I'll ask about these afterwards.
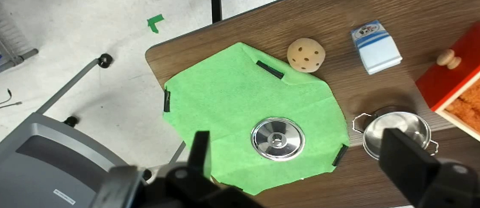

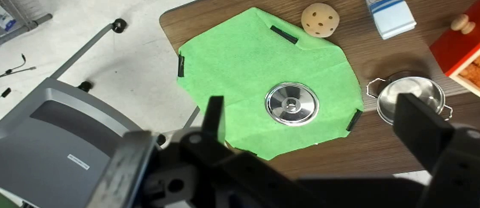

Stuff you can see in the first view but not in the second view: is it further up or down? up
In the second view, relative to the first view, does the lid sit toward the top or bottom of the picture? top
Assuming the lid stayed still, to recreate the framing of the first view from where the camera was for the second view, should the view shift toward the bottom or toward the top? toward the top
